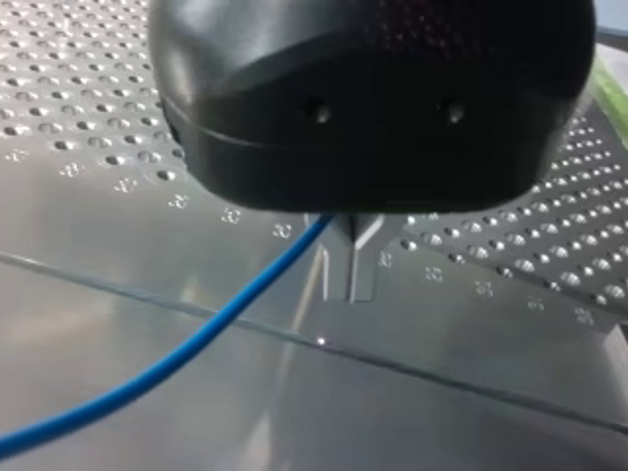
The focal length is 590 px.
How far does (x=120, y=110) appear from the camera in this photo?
0.27 m

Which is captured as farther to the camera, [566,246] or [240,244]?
[566,246]

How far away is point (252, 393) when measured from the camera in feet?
0.51

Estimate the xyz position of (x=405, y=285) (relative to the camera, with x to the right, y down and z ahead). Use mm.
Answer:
(33, 18, 216)

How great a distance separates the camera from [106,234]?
19.4cm

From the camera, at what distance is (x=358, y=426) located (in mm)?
156

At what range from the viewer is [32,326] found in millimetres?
155

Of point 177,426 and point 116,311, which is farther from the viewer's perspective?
point 116,311

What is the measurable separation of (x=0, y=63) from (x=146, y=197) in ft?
0.39

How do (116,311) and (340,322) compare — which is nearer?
(116,311)

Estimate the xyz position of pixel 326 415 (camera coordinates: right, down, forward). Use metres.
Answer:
(0.003, 0.048, 0.157)

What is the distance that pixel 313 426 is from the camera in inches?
6.01

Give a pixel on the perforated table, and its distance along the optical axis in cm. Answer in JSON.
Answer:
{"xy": [30, 118], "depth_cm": 24.1}

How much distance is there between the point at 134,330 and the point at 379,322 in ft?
0.26

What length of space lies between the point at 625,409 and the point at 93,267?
0.17m

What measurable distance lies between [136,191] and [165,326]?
0.07 metres

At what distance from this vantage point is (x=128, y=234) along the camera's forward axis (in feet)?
0.65

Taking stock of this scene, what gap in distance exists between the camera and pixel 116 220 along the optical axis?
20.2 cm
